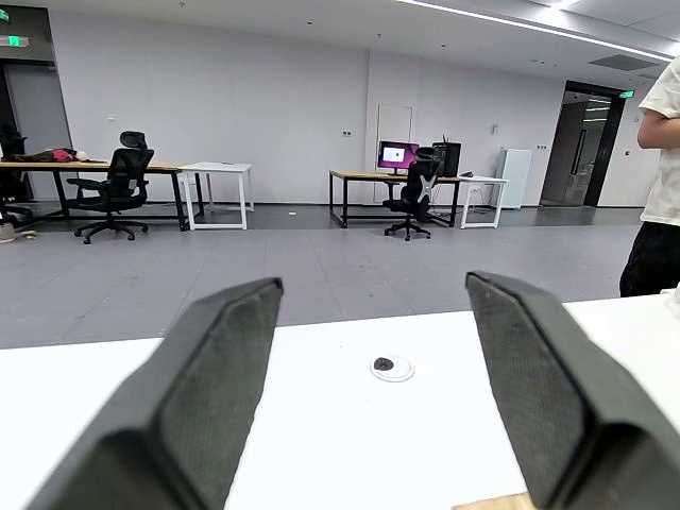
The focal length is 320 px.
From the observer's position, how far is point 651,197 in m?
1.01

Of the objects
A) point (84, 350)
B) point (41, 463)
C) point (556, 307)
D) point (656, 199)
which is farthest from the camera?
point (656, 199)

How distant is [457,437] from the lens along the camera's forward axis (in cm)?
35.9

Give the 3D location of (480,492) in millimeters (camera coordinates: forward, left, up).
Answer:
(298, -118, -205)

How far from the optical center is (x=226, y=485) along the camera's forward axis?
6.7 centimetres

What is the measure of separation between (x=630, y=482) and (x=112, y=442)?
0.08 meters

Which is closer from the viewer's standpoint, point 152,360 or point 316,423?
point 152,360

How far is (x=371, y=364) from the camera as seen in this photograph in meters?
0.46

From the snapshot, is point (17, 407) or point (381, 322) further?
point (381, 322)

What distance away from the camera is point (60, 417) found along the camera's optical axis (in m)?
0.34

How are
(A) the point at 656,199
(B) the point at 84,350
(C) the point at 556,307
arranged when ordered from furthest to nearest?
(A) the point at 656,199, (B) the point at 84,350, (C) the point at 556,307

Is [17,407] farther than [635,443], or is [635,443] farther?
[17,407]

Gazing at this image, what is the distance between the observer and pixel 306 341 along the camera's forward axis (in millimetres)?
503

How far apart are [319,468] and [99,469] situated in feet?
1.02

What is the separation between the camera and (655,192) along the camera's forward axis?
99.6 cm

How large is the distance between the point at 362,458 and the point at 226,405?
0.998 feet

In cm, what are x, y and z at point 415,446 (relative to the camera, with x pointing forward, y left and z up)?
(34.2, -6.6, -18.6)

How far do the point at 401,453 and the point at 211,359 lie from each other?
1.077 feet

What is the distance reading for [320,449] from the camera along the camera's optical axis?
328 millimetres

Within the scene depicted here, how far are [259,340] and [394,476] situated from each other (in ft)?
0.96

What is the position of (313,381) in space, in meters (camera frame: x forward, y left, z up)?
(0.423, 0.052, -0.146)

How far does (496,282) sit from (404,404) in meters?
0.36

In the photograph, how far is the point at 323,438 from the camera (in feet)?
1.13
